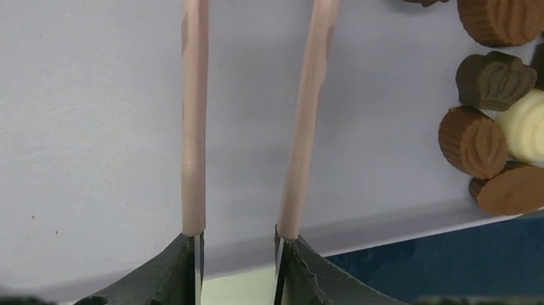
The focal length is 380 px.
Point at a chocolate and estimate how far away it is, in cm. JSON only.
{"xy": [495, 79], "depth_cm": 15.2}
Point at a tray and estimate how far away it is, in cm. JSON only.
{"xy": [25, 62], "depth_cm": 14.5}
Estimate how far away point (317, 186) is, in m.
0.18
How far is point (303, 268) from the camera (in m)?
0.10
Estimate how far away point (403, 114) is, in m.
0.17
